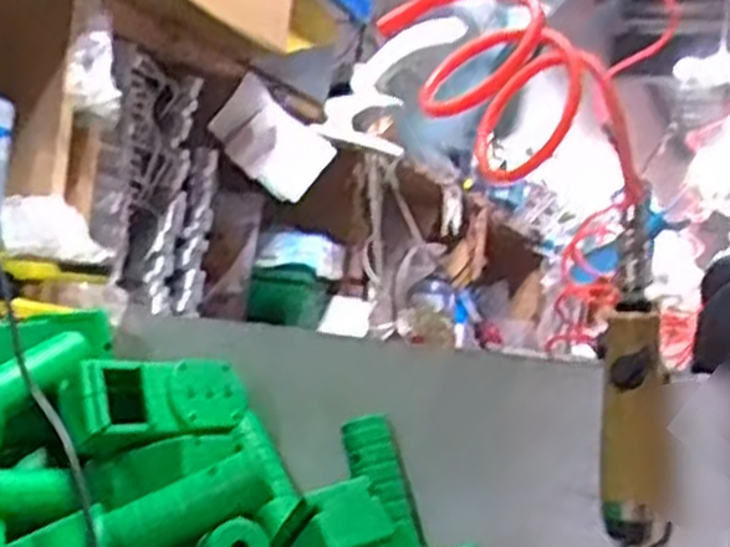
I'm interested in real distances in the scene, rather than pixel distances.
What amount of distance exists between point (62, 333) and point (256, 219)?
61.6 centimetres

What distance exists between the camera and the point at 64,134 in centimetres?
83.4

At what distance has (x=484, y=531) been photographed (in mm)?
743

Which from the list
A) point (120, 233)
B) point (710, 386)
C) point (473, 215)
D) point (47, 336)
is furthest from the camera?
point (473, 215)

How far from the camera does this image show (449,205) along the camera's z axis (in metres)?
1.772

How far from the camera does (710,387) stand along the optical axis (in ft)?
5.446

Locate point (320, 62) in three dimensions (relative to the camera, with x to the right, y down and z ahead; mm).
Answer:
(-55, -257, 1205)

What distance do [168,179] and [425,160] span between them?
2.557 feet

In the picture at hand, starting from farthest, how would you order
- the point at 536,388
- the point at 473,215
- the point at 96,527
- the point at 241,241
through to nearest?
the point at 473,215 > the point at 241,241 > the point at 536,388 > the point at 96,527

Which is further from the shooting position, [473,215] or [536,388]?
[473,215]

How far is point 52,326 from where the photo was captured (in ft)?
2.342

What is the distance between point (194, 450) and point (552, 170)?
83.71 inches

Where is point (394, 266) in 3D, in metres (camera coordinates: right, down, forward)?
(0.044, -0.010, 1.443)

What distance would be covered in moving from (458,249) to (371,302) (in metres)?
0.521

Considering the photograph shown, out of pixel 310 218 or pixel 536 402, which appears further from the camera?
pixel 310 218

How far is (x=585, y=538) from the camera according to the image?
0.668 metres

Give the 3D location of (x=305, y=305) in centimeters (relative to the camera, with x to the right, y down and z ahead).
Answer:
(-8.2, 4.3, 135.2)

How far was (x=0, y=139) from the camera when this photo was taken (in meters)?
0.780

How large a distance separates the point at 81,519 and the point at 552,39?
409 millimetres

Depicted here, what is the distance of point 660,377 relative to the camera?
61.0 cm

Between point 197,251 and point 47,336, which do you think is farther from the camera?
point 197,251

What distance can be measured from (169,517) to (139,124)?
545 millimetres

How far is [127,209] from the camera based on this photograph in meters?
0.988
